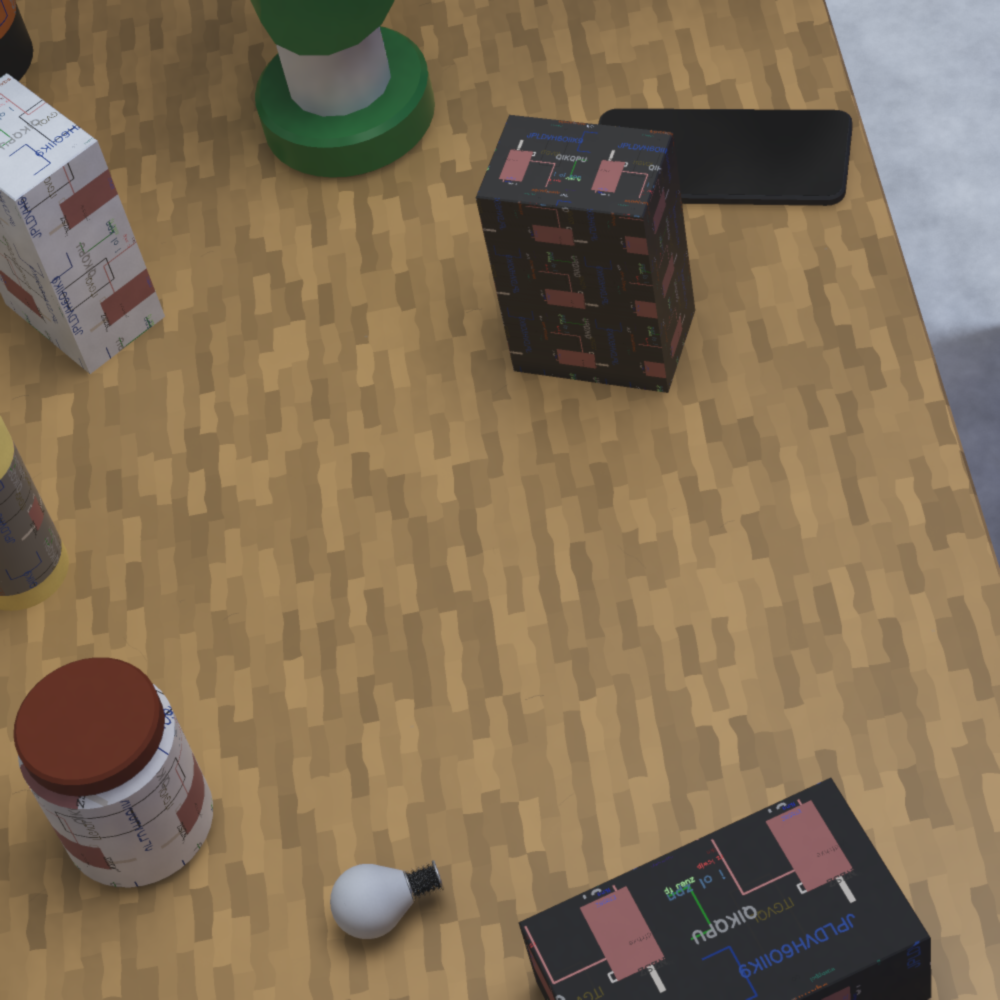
distance from camera to the spot at pixel (708, 995) (meters)	1.14
depth to the bulb located at (378, 897) (meters)	1.23
the spot at pixel (201, 834) z distance from camera (meters)	1.29
the box located at (588, 251) z-depth (meters)	1.36
estimated depth of the jar located at (113, 772) (meters)	1.21
